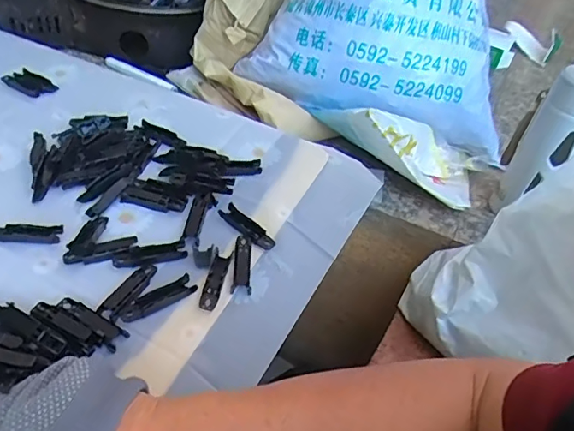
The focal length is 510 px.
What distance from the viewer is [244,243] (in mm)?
476

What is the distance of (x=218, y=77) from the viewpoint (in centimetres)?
81.9

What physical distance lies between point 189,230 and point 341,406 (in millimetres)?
234

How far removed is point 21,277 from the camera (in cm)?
42.3

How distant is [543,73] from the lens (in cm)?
113.5

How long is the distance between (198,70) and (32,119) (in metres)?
0.33

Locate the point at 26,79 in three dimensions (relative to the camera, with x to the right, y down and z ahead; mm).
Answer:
(-328, -171, 631)

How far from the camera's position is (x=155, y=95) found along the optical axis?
2.127ft

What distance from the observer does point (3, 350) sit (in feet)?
1.19

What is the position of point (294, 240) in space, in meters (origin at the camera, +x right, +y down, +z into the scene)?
(0.007, 0.024, 0.501)

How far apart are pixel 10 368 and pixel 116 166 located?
0.23 m

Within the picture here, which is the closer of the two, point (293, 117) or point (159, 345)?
point (159, 345)

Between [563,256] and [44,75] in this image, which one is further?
[44,75]

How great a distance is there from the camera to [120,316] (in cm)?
40.3

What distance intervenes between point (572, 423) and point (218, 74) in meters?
0.70

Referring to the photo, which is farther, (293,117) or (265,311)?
(293,117)

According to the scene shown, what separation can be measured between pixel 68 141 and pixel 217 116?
174 mm

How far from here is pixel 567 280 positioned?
1.492 ft

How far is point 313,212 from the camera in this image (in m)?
0.53

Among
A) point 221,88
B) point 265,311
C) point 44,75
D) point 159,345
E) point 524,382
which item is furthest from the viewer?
point 221,88

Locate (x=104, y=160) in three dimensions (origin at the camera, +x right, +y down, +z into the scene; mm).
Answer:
(-191, -57, 526)

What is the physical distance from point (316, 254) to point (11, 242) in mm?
282

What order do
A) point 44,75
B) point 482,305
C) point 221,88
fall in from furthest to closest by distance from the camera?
point 221,88, point 44,75, point 482,305
